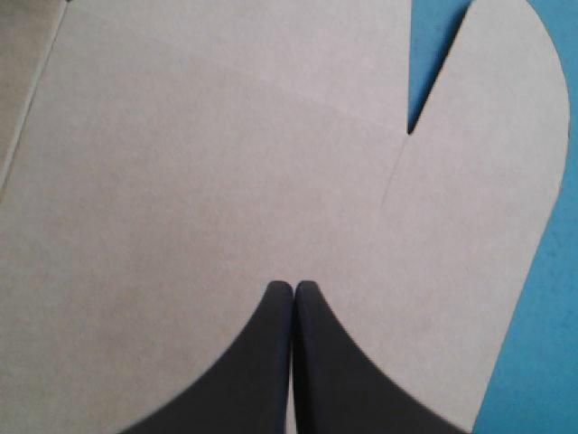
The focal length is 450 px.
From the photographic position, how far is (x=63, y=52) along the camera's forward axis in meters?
0.218

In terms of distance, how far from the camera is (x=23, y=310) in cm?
22.2

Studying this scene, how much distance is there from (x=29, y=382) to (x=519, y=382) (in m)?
0.273

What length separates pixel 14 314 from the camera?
0.725ft

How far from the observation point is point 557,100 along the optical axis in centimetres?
26.6

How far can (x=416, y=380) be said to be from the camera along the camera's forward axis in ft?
0.853

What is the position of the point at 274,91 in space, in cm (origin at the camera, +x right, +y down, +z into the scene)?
(-0.7, -5.5, 23.7)

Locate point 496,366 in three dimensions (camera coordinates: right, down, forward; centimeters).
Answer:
(12.4, 10.1, 26.8)

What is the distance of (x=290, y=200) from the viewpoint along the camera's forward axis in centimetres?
24.2

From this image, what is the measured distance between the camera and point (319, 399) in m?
0.068

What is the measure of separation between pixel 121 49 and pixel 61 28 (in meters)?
0.028

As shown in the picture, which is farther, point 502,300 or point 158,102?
point 502,300

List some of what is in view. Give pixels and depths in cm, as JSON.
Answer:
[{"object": "notch", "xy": [433, 72], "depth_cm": 25.2}]

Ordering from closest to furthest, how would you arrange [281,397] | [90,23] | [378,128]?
[281,397] < [90,23] < [378,128]

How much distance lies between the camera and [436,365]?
262 mm

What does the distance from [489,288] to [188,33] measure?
221mm

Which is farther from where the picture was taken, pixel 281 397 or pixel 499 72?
pixel 499 72

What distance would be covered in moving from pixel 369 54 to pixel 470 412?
0.709 ft
